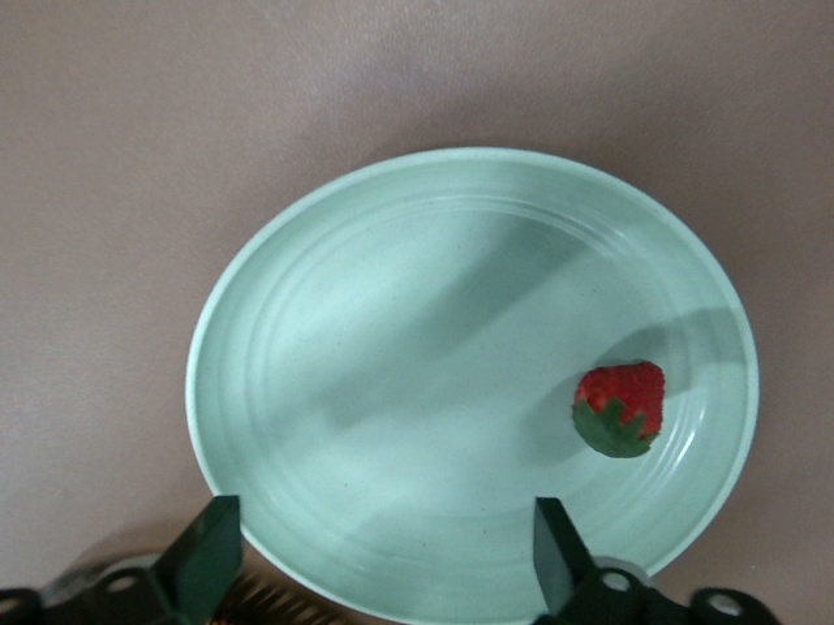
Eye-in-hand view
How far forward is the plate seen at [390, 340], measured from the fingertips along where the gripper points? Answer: About 0.029 meters
